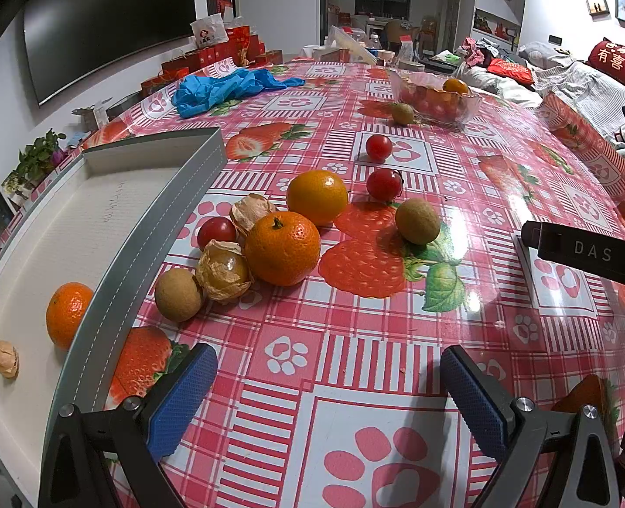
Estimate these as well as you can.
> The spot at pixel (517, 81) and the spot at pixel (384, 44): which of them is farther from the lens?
the spot at pixel (384, 44)
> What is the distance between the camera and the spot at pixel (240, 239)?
14.8 centimeters
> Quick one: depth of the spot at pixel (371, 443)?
8.5 centimeters
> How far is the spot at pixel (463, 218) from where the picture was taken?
16.7 centimeters
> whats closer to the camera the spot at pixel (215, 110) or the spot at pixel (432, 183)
the spot at pixel (432, 183)
